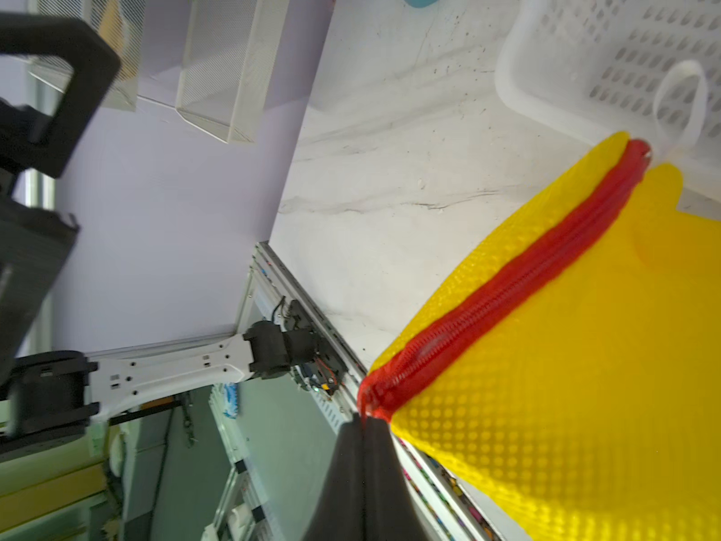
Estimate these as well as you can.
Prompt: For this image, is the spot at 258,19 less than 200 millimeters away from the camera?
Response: No

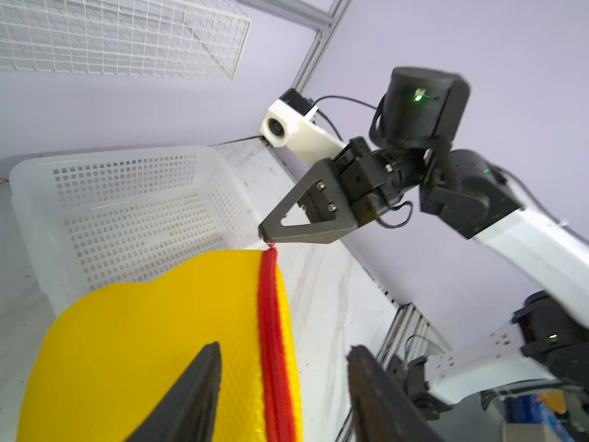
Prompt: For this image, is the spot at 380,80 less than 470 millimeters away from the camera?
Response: No

